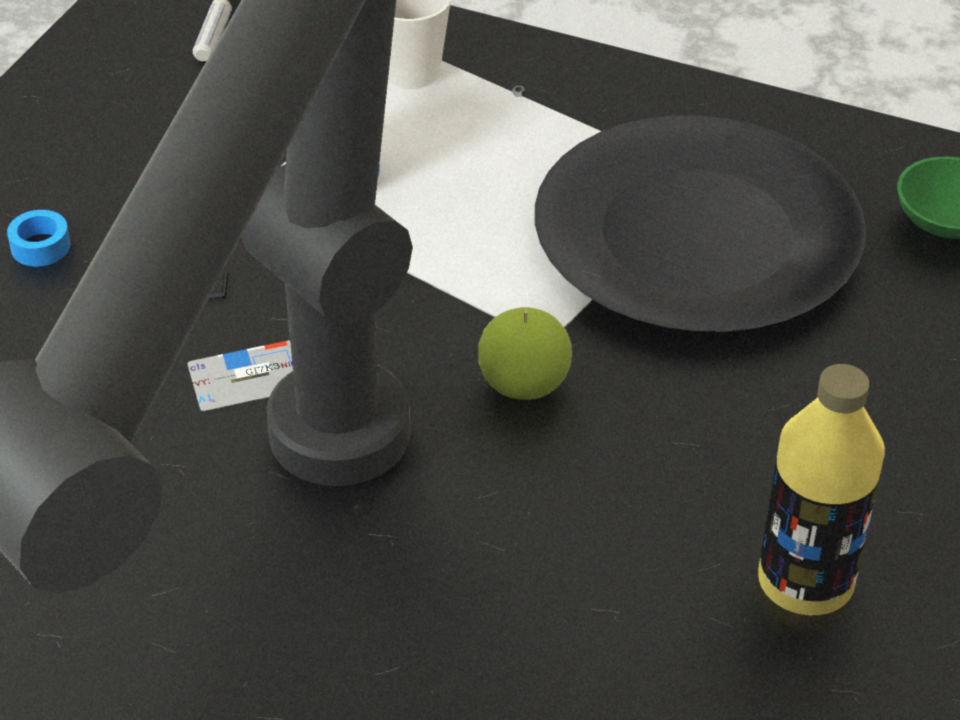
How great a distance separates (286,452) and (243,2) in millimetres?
401

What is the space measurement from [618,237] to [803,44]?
173.5 centimetres

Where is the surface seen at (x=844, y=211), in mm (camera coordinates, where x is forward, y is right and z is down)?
(1565, 295, -120)

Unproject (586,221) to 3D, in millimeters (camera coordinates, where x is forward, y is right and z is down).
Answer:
(1566, 86, -112)

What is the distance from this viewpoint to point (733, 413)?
1428 mm

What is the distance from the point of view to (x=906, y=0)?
327.9 centimetres

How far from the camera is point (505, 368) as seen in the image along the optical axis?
1397 mm

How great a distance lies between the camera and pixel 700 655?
127.2 centimetres

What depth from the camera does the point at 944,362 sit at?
146.6 centimetres

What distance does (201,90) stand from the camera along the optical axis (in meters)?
1.021

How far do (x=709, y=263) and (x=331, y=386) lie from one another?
0.364 metres

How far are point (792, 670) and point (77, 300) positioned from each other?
56.0cm

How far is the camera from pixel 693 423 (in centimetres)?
142.1

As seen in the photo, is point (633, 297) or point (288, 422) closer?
point (288, 422)

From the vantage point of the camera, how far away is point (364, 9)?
3.731 feet

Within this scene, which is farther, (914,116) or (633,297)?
(914,116)

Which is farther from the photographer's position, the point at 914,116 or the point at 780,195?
the point at 914,116

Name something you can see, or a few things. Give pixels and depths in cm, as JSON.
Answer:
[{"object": "card", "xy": [240, 375], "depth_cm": 145.3}]
